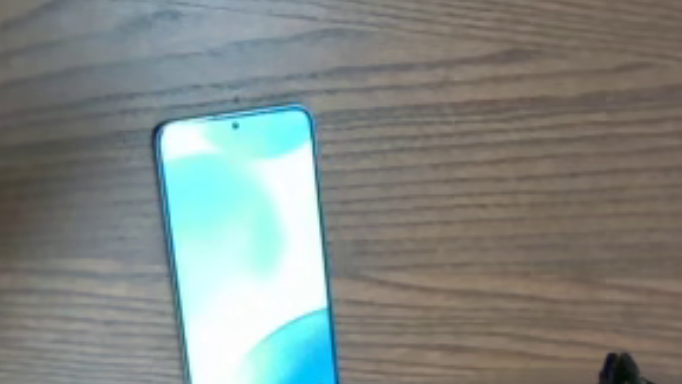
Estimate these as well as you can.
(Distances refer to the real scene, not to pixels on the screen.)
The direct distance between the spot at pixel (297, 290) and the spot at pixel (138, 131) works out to 0.109 m.
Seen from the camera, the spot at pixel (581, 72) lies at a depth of 0.425 m.
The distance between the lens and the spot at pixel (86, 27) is 0.330 m.
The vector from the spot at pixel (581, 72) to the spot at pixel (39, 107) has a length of 0.279 m.
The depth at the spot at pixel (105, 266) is 0.354 m.
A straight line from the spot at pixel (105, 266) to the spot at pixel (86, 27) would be 0.112 m long.
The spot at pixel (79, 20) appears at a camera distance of 0.328 m.
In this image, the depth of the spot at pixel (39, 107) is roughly 0.329 m.
